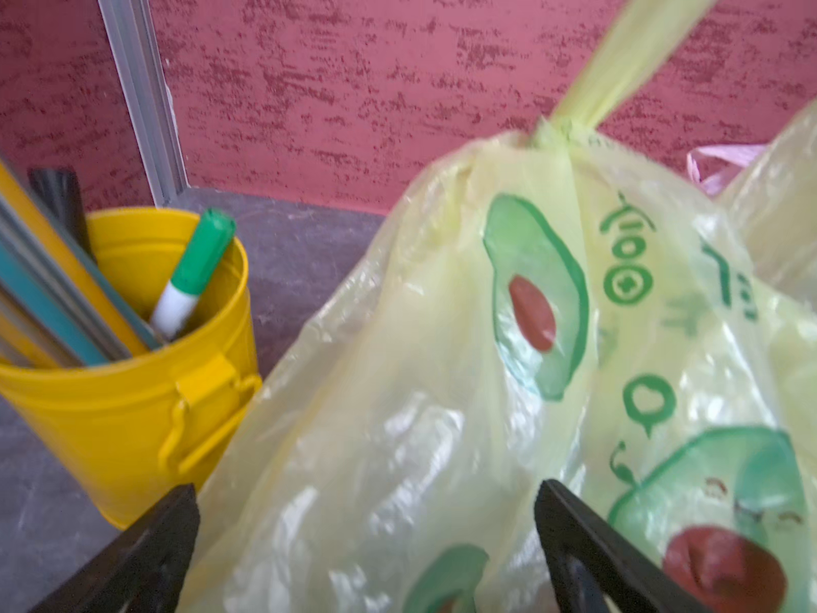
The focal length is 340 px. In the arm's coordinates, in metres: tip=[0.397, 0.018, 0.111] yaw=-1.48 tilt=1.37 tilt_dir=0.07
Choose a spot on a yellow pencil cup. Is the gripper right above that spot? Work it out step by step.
Yellow pencil cup: at (136, 422)
Spot straight below the gripper: (340, 604)
Offset right in the picture ≈ -0.075 m
Offset up in the picture ≈ 0.023 m
Picture right, in the arm's axes = (cos(yaw), sin(yaw)) = (cos(-1.48), sin(-1.48)) = (0.091, -0.996)
Picture up, in the arm's axes = (-sin(yaw), cos(yaw)) = (0.996, 0.091)
Move = offset right · picture right + offset up · picture up = -0.075 · (0.091, -0.996) + 0.023 · (0.996, 0.091) = (0.016, 0.077) m
Target = tip + move = (0.397, 0.018) + (0.016, 0.077) = (0.413, 0.095) m
Length of the move = √(0.016² + 0.077²) = 0.079 m
Lined up (within 0.02 m)? 0.079 ≥ 0.02, so no
